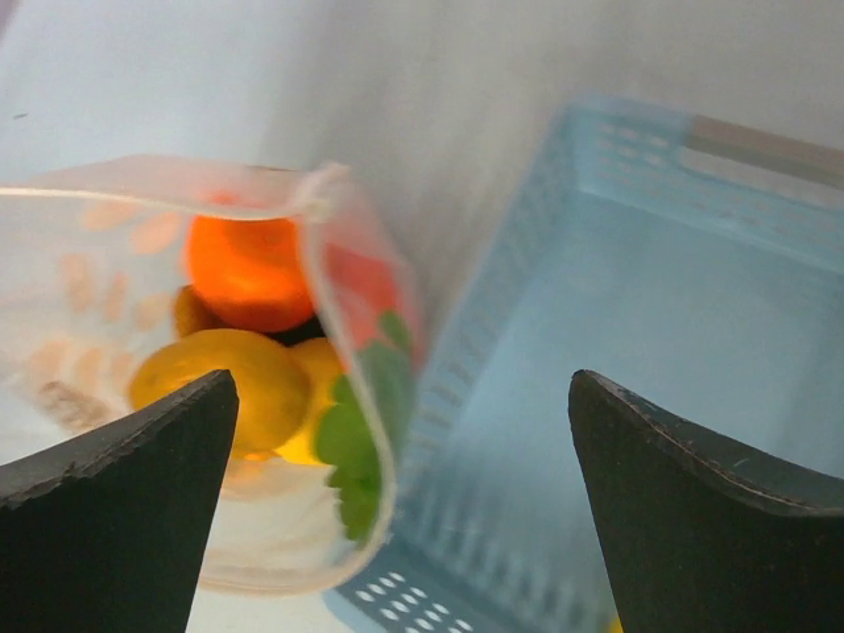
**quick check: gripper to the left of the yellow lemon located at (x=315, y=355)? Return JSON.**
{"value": false}

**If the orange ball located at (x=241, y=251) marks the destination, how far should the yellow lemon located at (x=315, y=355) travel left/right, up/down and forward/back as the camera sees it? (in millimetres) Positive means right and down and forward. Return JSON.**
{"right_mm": -37, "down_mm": -52, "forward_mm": -2}

